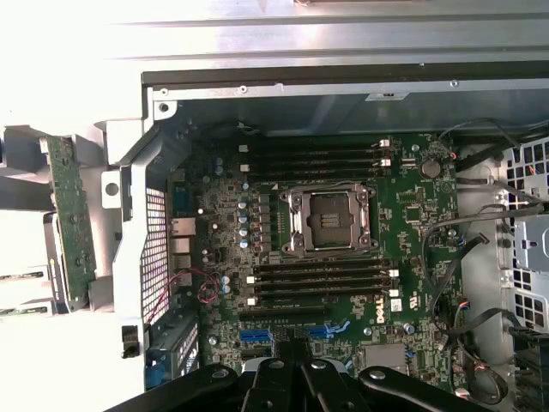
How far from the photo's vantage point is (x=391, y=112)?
0.966 ft

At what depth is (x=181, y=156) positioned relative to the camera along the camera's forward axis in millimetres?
299

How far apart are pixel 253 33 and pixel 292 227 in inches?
9.01

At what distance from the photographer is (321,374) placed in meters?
0.100

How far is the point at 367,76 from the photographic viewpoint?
230 millimetres

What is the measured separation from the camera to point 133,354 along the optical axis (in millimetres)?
206

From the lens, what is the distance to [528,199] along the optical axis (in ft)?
1.141

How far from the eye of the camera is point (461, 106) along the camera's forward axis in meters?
0.284

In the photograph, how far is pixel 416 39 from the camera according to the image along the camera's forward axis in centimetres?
38.9

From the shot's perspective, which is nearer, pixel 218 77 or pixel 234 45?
pixel 218 77

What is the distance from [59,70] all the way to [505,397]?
61.1 centimetres

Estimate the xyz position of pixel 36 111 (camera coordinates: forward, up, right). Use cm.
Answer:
(25.8, 7.6, -18.4)

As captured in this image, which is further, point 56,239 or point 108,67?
point 108,67

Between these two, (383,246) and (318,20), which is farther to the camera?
(318,20)

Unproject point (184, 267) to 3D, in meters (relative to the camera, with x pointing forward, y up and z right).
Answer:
(0.340, -0.058, -0.090)

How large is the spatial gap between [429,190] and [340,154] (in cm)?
10.6

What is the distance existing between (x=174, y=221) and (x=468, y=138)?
0.331 meters

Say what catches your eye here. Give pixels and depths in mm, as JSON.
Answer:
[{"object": "square processor socket", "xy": [328, 219], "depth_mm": 360}, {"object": "green motherboard", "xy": [403, 215], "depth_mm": 365}, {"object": "computer case", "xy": [343, 79], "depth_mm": 228}, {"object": "ram", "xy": [21, 276], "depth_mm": 346}]
